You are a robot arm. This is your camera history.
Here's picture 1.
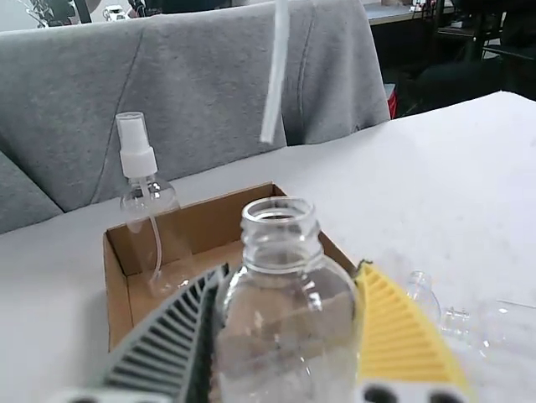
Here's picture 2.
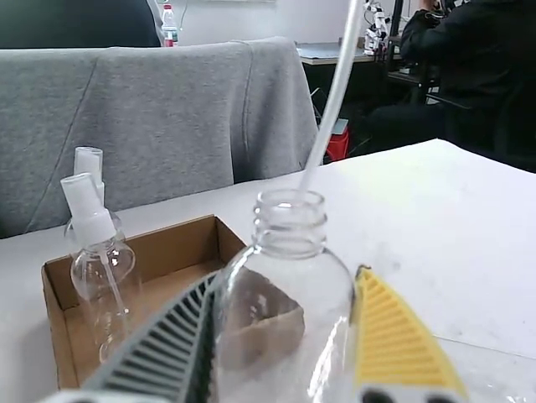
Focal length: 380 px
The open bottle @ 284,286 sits 10.0 centimetres from the camera.
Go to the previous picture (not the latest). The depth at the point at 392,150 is 43.3 centimetres.
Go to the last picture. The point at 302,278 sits 10.0 centimetres from the camera.
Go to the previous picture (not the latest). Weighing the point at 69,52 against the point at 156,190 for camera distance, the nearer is the point at 156,190.
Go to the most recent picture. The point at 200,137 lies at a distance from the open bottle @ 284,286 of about 42.9 centimetres.
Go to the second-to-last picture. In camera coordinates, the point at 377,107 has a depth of 51.3 centimetres.
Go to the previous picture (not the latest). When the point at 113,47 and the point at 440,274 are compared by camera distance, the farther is the point at 113,47.
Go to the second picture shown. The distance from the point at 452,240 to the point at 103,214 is 34.6 centimetres.
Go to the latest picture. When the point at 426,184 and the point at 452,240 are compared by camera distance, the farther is the point at 426,184.
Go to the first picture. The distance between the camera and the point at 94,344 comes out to 27.3 centimetres.
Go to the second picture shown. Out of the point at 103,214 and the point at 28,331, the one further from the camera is the point at 28,331.
